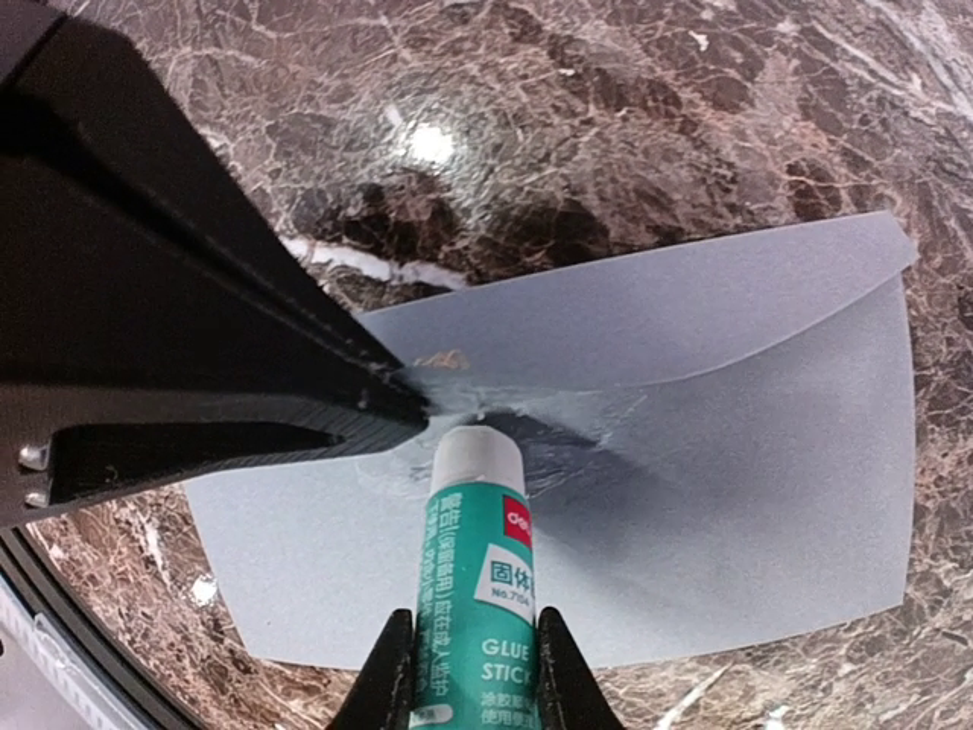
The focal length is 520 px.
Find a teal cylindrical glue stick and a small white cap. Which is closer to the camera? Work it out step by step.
Teal cylindrical glue stick: at (478, 645), depth ~ 7.7 cm
Small white cap: at (475, 452), depth ~ 11.4 cm
Comparison: 7.7 < 11.4
Answer: teal cylindrical glue stick
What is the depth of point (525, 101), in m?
0.117
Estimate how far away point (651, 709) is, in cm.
12.8
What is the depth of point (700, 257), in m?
0.111
